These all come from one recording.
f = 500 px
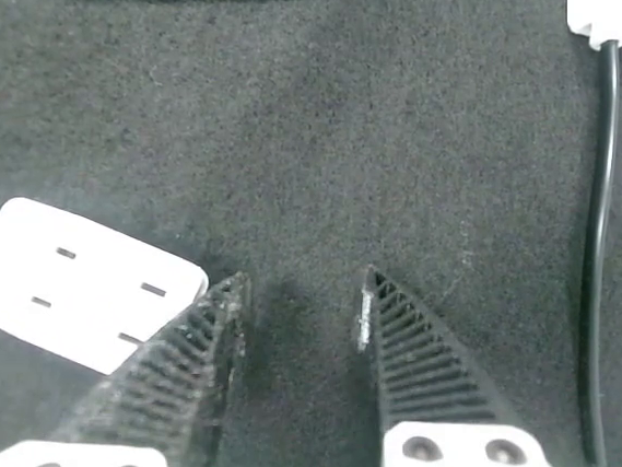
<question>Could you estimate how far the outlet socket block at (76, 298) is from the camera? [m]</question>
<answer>0.115</answer>
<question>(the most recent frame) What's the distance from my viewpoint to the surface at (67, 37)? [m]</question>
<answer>0.135</answer>
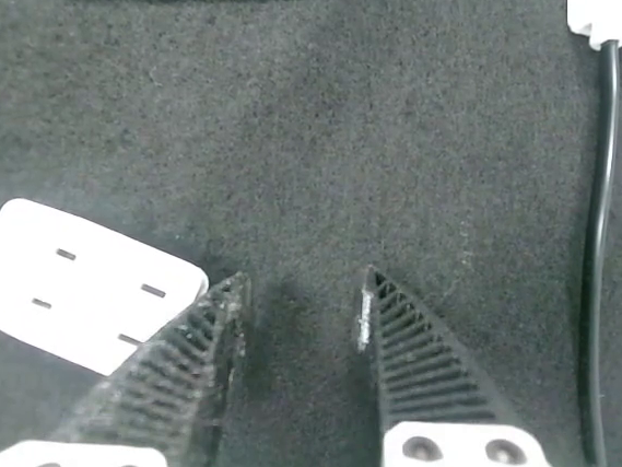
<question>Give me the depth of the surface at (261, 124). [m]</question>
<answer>0.143</answer>
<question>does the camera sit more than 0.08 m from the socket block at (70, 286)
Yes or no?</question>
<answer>yes</answer>
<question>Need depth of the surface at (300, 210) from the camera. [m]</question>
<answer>0.142</answer>
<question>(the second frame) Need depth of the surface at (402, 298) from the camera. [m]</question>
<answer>0.117</answer>
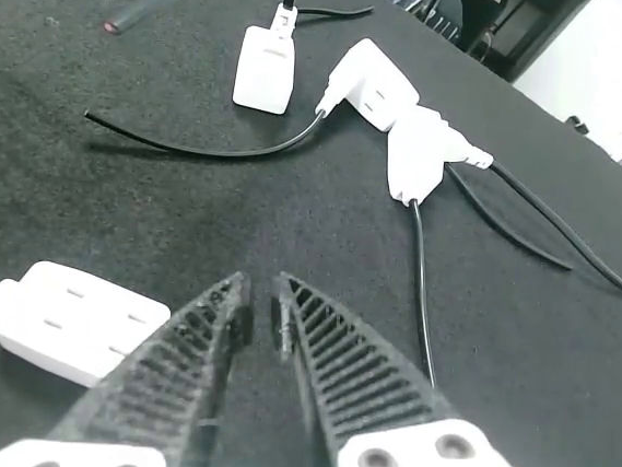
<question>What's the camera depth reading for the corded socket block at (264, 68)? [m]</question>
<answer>0.251</answer>
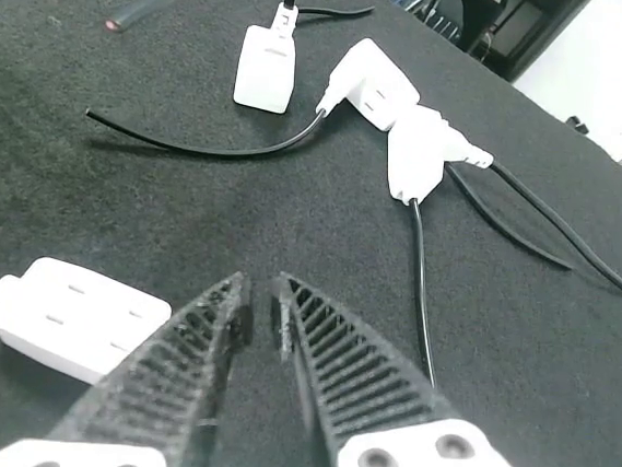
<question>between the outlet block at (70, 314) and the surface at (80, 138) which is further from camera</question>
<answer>surface at (80, 138)</answer>
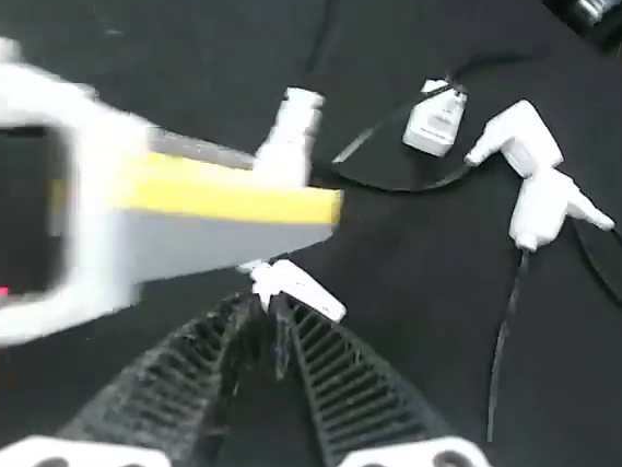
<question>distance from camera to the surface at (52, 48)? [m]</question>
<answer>0.320</answer>
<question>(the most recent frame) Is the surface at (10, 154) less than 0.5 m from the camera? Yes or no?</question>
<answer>yes</answer>
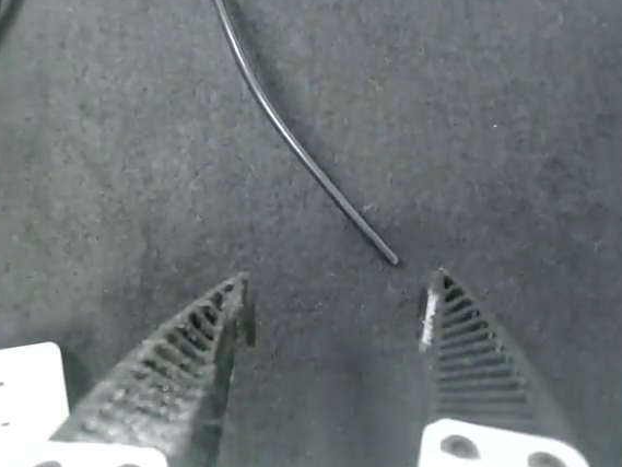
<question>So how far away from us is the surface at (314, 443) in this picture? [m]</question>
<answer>0.160</answer>
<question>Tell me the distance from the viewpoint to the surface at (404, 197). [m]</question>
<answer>0.164</answer>
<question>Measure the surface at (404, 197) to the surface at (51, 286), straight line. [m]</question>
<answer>0.124</answer>
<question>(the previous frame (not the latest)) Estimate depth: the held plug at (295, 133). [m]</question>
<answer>0.141</answer>
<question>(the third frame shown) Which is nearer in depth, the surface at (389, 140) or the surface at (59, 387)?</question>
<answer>surface at (59, 387)</answer>
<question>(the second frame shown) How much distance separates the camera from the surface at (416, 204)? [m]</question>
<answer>0.149</answer>
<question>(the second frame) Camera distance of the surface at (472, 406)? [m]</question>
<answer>0.088</answer>
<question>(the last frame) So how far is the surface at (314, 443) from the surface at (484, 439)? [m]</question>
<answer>0.094</answer>
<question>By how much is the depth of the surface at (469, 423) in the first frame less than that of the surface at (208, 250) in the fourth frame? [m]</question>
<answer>0.127</answer>
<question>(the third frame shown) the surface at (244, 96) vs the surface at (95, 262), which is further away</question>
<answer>surface at (244, 96)</answer>
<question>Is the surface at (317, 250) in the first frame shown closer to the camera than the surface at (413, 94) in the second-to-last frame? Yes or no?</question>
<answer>yes</answer>
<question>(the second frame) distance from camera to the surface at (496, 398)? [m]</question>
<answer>0.089</answer>
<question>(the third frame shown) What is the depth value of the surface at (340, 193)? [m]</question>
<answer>0.260</answer>
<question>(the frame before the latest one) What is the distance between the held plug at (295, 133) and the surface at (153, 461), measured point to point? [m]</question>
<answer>0.094</answer>
